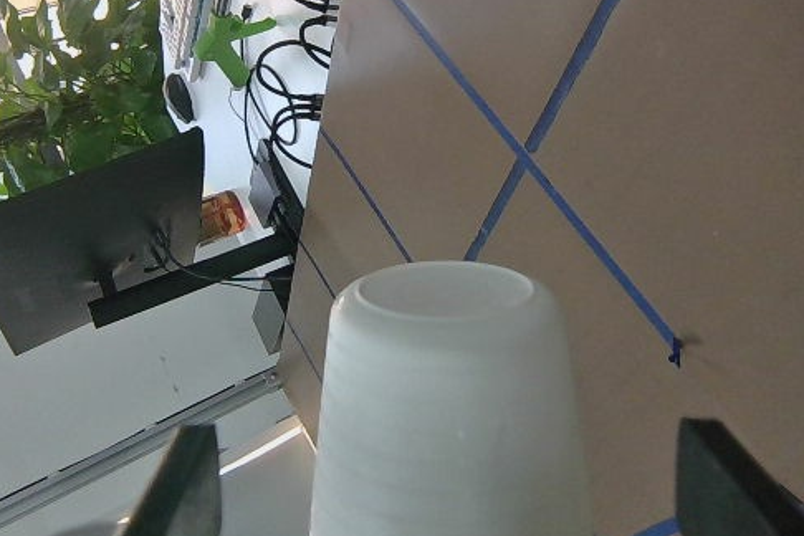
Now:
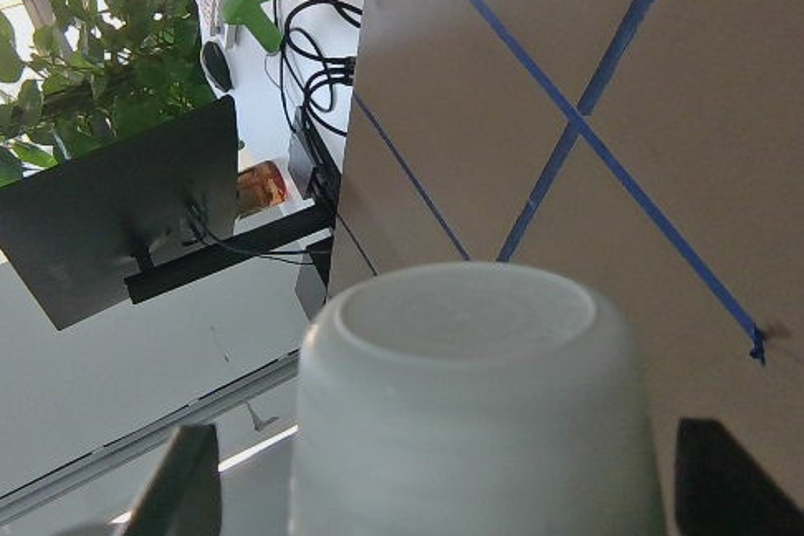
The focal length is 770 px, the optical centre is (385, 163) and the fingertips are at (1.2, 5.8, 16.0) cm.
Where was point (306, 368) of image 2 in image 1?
[336, 327]
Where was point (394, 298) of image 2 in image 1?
[395, 282]
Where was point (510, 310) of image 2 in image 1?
[474, 290]
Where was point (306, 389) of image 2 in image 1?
[337, 342]
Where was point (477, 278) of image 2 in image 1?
[451, 271]
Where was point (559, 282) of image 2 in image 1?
[509, 273]
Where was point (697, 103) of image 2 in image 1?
[624, 145]
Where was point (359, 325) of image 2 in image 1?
[373, 297]
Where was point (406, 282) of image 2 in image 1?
[402, 273]
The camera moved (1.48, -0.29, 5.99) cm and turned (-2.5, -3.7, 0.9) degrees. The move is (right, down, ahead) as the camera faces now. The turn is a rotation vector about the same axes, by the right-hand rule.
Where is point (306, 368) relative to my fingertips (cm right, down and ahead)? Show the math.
In image 1: (336, 327)
Lens distortion: small
With the camera's turn undone = (336, 327) rotated by (2.5, 3.7, -0.9) degrees = (388, 292)
Disparity in x = 388 - 306 = 82 px
Pixels from centre = 388 - 385 = 3 px
Depth = (focal length * move right - pixels from centre * move ahead) / disparity = (770 * 1.48 - 3 * 5.99) / 82 = (1139.6 - 17.97) / 82 = 1121.63 / 82 = 13.7 cm
Right of the camera = (x - centre x) * depth / focal length = (306 - 385) * 13.7 / 770 = -1.4 cm
Down from the camera = (y - centre y) * depth / focal length = (368 - 163) * 13.7 / 770 = 3.6 cm
From the fingertips = (right, down, depth) - fingertips = (-1.4, 3.6, 13.7) - (1.2, 5.8, 16.0) = (-2.6, -2.2, -2.3) cm
If I closed now, would that point be between the fingertips? no
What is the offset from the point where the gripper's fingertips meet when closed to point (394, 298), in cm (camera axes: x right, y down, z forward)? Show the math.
In image 1: (395, 282)
Lens distortion: small
With the camera's turn undone = (395, 282) rotated by (2.5, 3.7, -0.9) degrees = (446, 248)
Disparity in x = 446 - 394 = 52 px
Pixels from centre = 446 - 385 = 61 px
Depth = (focal length * move right - pixels from centre * move ahead) / disparity = (770 * 1.48 - 61 * 5.99) / 52 = (1139.6 - 365.39) / 52 = 774.21 / 52 = 14.9 cm
Right of the camera = (x - centre x) * depth / focal length = (394 - 385) * 14.9 / 770 = 0.2 cm
Down from the camera = (y - centre y) * depth / focal length = (298 - 163) * 14.9 / 770 = 2.6 cm
From the fingertips = (right, down, depth) - fingertips = (0.2, 2.6, 14.9) - (1.2, 5.8, 16.0) = (-1.0, -3.2, -1.1) cm
If I closed now, would that point be between the fingertips? no
